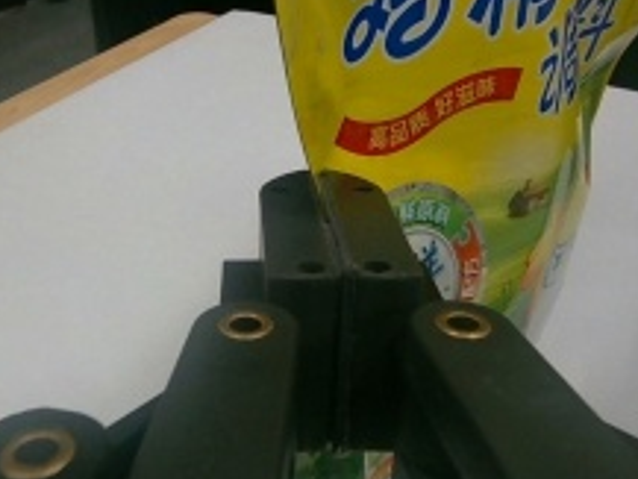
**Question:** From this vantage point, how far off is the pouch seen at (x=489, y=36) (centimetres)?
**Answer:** Approx. 12.5 cm.

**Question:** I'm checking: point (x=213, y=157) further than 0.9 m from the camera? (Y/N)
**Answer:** N.

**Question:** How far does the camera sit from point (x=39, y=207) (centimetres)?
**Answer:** Approx. 37.6 cm.

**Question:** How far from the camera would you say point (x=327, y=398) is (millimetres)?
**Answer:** Approx. 92 mm.

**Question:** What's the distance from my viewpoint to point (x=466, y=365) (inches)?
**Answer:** Approx. 2.8 in.

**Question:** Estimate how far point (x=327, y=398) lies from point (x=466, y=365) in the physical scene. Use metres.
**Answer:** Approx. 0.028 m.

